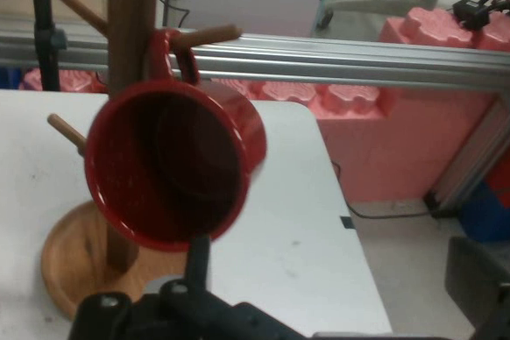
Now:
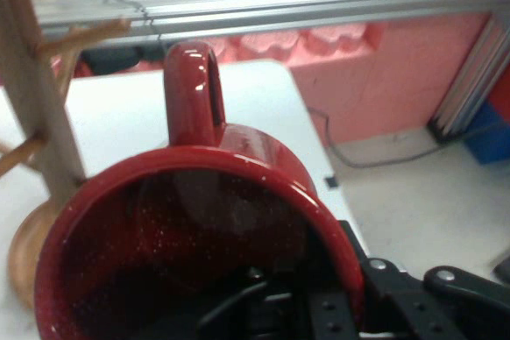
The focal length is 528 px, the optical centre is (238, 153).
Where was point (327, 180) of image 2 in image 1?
[342, 219]
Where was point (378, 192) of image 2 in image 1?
[373, 255]
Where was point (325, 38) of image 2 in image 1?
[340, 97]
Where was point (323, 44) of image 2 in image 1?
[338, 103]
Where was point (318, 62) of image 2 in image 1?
[331, 119]
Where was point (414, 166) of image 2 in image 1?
[410, 235]
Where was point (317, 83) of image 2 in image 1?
[327, 140]
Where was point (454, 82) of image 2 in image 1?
[455, 159]
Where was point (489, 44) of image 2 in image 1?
[493, 125]
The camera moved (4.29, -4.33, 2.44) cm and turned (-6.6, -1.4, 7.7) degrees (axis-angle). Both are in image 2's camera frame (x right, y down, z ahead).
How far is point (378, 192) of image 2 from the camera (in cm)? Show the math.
Same point in image 1: (373, 255)
Lens distortion: small
With the camera's turn undone = (373, 255) rotated by (6.6, 1.4, -7.7) degrees = (393, 174)
Parallax in y = 174 - 192 = -18 px
Pixels from centre = 174 - 153 = 21 px
Depth = (focal length * move down - pixels from centre * move ahead) / parallax = (528 * (-4.33) - 21 * 2.44) / (-18) = (-2286.24 - 51.24) / (-18) = -2337.48 / (-18) = 129.9 cm
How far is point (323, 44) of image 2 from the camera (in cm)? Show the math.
Same point in image 1: (338, 103)
Lens distortion: small
With the camera's turn undone = (338, 103) rotated by (6.6, 1.4, -7.7) degrees = (342, 26)
Parallax in x = 342 - 323 = 19 px
Pixels from centre = 342 - 238 = 104 px
Depth = (focal length * move right - pixels from centre * move ahead) / parallax = (528 * 4.29 - 104 * 2.44) / 19 = (2265.12 - 253.76) / 19 = 2011.36 / 19 = 105.9 cm
